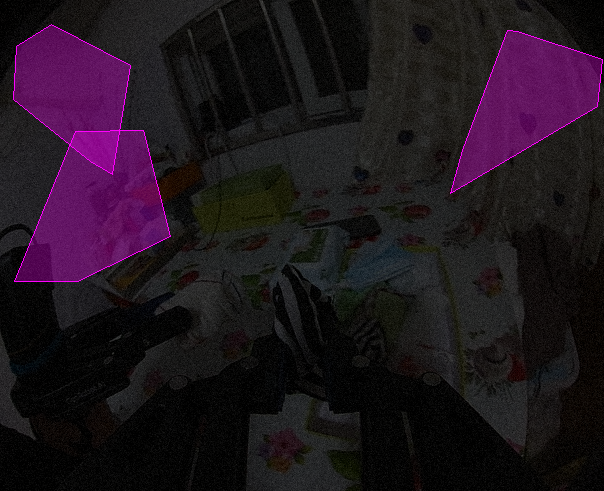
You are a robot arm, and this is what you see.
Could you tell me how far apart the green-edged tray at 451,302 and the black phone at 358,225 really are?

10.6 inches

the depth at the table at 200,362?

12.0 inches

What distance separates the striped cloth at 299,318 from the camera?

3.5 inches

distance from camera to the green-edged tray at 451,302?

9.5 inches

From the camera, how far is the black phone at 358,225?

18.6 inches

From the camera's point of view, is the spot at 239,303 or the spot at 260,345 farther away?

The spot at 239,303

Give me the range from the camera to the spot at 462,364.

6.9 inches

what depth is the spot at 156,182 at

24.7 inches

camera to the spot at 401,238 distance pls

16.4 inches

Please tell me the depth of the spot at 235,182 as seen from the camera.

21.9 inches

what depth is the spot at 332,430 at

7.5 inches

